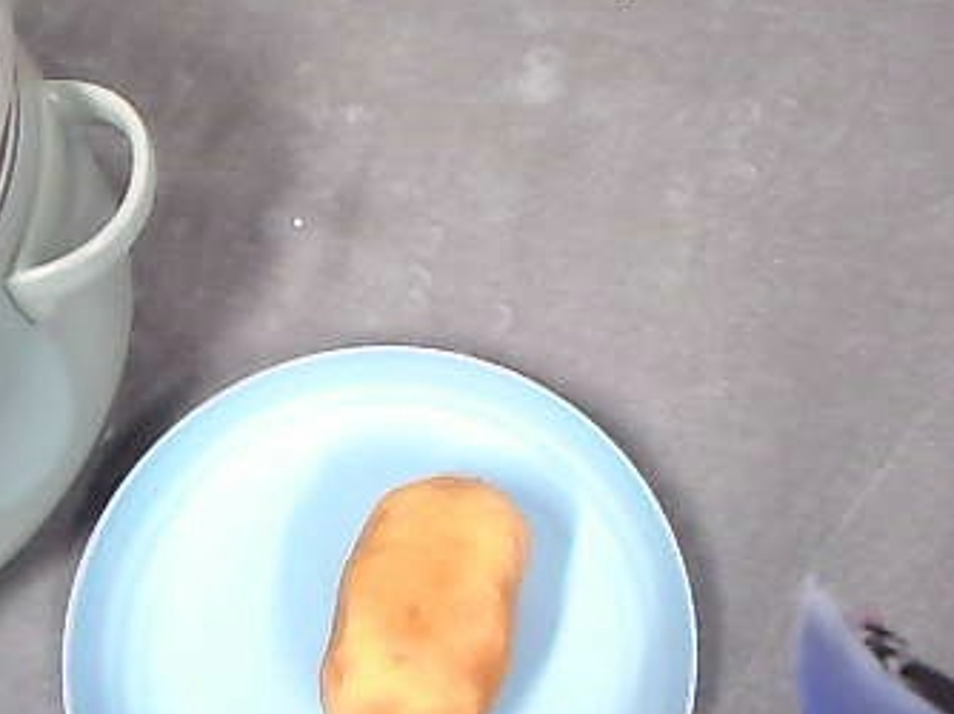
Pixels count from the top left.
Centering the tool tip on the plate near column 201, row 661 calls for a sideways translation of 2.1 inches left.
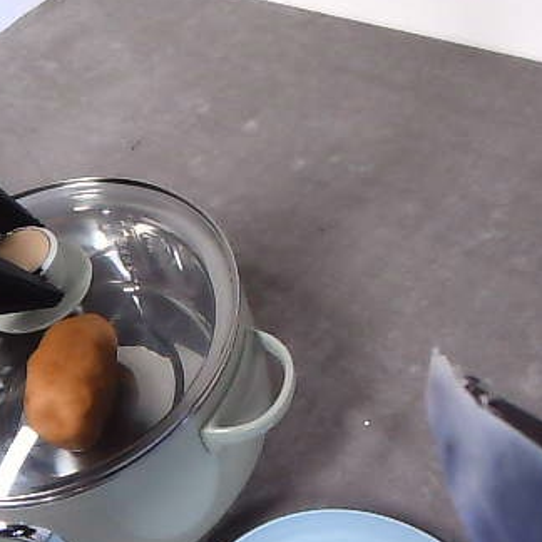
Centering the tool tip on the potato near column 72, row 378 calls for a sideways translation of 2.4 inches left.
